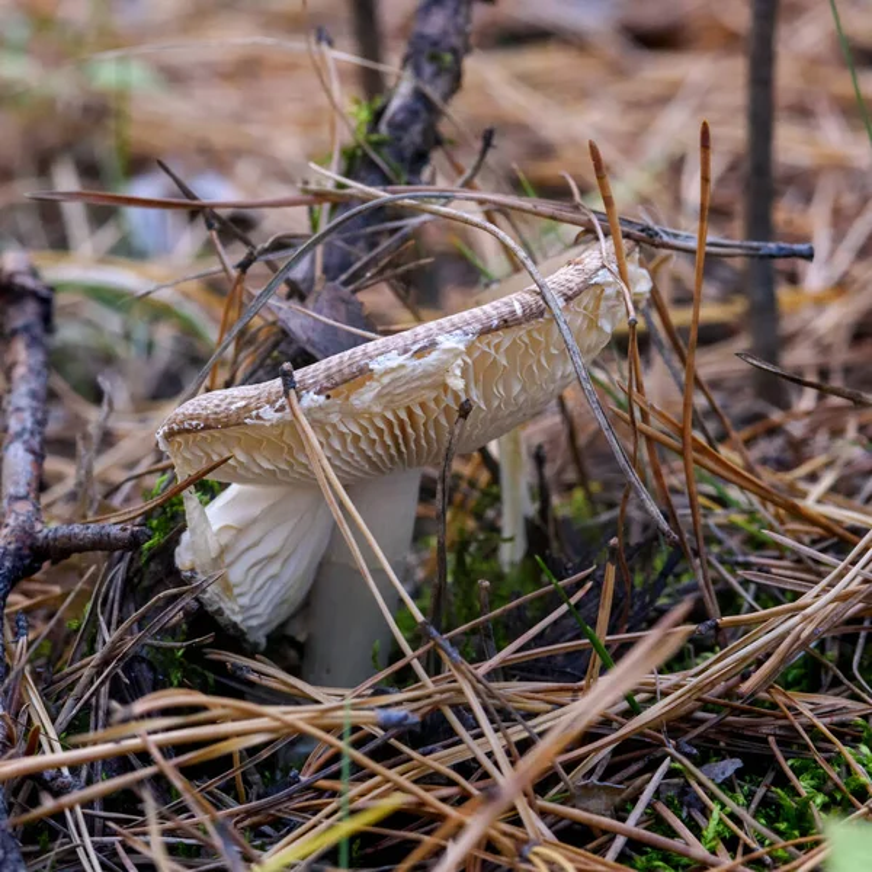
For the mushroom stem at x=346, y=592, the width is 1.3 cm.
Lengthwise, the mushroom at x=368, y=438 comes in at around 7.2 cm.
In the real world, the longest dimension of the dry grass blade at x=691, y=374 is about 7.0 cm.
